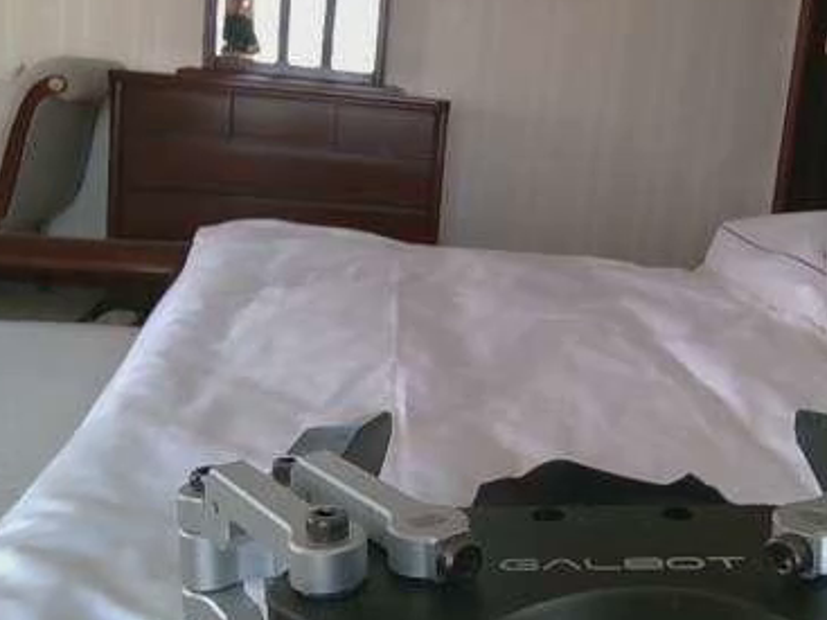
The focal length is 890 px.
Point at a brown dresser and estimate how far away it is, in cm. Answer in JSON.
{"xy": [210, 145], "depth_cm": 306.7}
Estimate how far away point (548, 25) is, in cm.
373.0
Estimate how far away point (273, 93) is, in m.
3.092
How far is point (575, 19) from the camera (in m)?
3.748
